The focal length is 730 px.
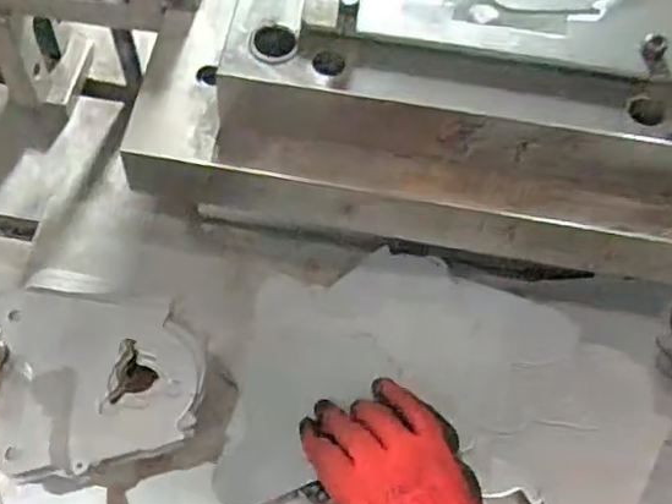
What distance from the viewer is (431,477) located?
43.1 cm

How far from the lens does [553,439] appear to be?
0.530 metres

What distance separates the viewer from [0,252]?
1.896 ft

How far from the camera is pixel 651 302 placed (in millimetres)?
603

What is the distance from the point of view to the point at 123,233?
1.993ft

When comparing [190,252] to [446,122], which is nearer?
[446,122]

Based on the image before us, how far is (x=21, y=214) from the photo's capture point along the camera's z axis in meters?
0.604

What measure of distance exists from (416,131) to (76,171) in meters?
0.323

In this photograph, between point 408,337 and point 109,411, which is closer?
point 109,411

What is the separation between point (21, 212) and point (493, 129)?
39.2cm

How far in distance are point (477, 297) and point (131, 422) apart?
0.270 m

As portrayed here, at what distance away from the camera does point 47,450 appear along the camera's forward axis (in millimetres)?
442

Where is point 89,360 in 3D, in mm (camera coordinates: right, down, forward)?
(-168, 74, 470)

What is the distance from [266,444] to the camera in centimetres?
51.6

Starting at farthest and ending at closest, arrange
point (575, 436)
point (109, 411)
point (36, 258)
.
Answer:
1. point (36, 258)
2. point (575, 436)
3. point (109, 411)

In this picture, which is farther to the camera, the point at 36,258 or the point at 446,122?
the point at 36,258

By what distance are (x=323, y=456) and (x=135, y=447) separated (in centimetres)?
12.4

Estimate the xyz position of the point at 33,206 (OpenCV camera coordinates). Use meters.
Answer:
(-0.265, -0.039, 0.610)

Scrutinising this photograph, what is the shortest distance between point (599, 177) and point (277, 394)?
0.858 ft

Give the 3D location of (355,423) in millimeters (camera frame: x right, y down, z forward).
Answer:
(11, 115, 476)

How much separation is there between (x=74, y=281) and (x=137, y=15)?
0.683ft

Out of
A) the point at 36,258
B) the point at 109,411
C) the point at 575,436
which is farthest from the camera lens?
the point at 36,258

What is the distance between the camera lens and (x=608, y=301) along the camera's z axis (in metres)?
0.603
